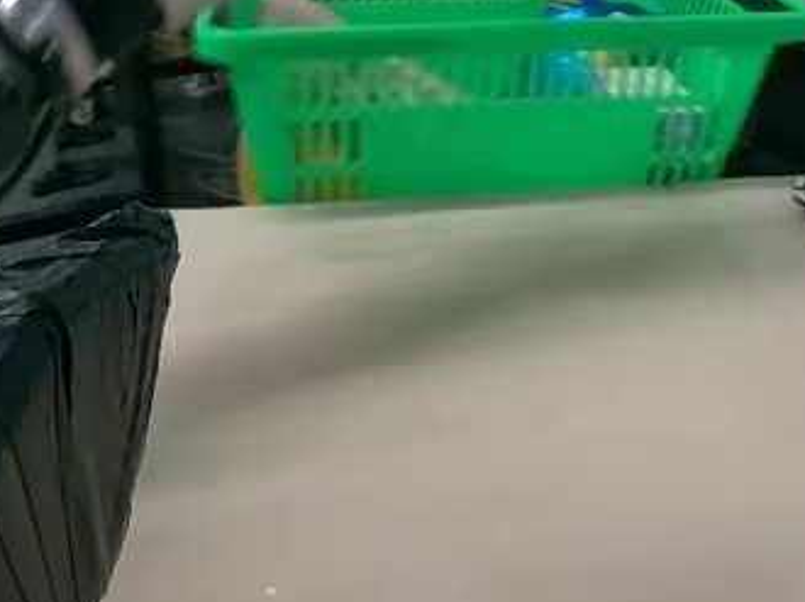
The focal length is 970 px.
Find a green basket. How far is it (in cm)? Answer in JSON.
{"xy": [425, 98], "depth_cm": 61.8}
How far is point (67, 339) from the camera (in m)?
0.071
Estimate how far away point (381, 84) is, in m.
0.607
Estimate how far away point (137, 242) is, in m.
0.092
